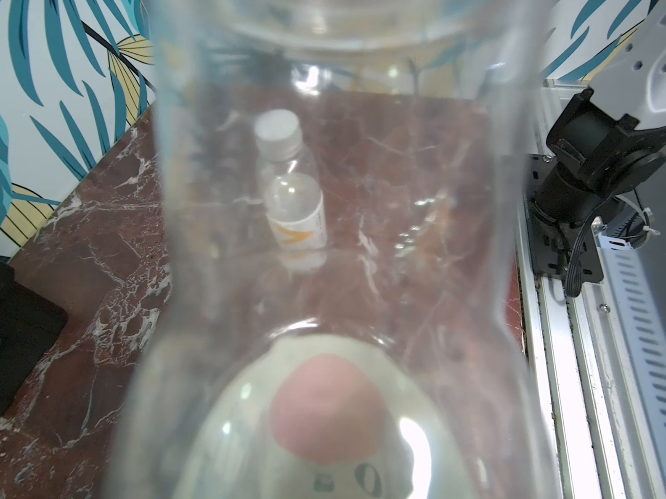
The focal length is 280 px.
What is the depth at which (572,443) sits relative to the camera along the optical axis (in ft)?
0.908

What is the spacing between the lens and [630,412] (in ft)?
0.934

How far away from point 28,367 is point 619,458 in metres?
0.619

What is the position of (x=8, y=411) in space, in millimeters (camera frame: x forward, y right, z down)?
(304, -363, 170)

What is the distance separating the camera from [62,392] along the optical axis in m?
0.312

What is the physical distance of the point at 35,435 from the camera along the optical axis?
29.1 cm

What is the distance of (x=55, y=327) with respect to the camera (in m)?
0.337

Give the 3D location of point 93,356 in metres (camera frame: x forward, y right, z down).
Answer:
(0.331, -0.289, 0.121)

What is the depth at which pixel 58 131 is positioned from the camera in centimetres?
47.4

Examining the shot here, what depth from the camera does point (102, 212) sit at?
0.448 m

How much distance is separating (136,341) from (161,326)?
1.40 inches

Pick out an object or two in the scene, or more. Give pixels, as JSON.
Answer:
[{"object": "yellow-label bottle", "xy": [298, 214]}, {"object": "red-marked white label", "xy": [326, 415]}]

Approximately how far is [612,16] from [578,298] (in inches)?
18.09

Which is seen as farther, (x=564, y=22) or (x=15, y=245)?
(x=564, y=22)

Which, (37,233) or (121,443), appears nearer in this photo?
(121,443)

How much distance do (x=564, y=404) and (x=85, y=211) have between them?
2.268 ft

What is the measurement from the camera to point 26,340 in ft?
1.004

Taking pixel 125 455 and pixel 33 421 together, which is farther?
pixel 33 421
